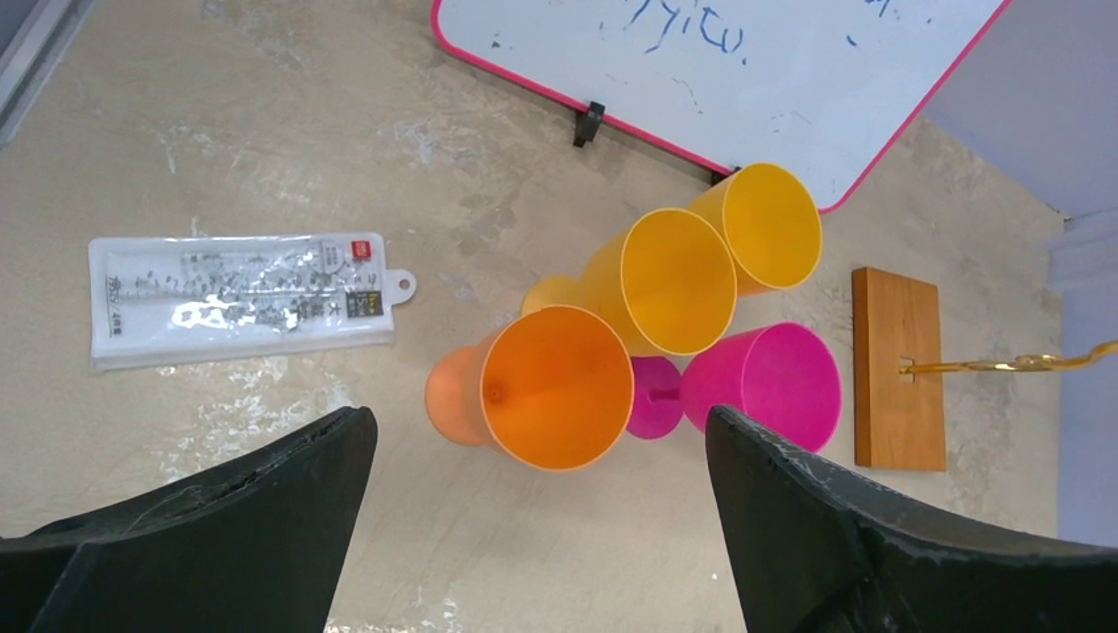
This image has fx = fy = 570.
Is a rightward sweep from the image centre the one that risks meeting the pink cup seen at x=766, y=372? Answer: Yes.
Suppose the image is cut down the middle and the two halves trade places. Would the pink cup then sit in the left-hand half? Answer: Yes.
